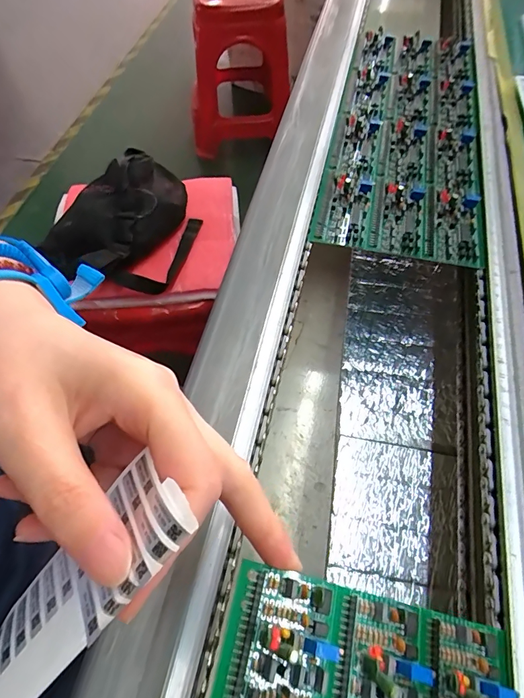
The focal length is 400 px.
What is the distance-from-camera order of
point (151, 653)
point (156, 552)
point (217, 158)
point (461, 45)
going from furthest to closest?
point (217, 158)
point (461, 45)
point (151, 653)
point (156, 552)

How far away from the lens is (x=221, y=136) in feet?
4.755

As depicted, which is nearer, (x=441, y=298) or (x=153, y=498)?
(x=153, y=498)

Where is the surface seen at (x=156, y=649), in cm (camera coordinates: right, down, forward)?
(-4.4, 12.6, 16.8)

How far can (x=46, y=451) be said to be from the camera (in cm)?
11.8

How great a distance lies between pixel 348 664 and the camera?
0.155 metres

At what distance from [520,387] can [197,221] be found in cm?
56.3

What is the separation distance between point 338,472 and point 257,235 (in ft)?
0.624

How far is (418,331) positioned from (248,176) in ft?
4.056

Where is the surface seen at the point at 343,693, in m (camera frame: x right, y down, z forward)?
(0.031, 0.130, 0.151)

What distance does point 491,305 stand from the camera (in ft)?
0.878

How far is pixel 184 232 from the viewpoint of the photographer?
2.169 ft

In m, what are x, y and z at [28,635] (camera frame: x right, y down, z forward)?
(-0.072, 0.088, 0.123)

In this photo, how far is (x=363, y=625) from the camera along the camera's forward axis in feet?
0.530

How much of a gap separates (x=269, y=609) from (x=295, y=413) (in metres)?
0.197

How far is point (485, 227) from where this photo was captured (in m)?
0.301

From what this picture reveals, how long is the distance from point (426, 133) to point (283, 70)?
1.462m

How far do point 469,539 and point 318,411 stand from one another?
146mm

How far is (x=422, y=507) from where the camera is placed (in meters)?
0.297

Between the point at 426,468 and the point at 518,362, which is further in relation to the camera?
the point at 426,468

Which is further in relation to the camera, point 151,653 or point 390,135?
point 390,135

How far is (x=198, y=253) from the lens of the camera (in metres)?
0.654

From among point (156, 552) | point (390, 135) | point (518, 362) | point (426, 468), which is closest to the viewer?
point (156, 552)
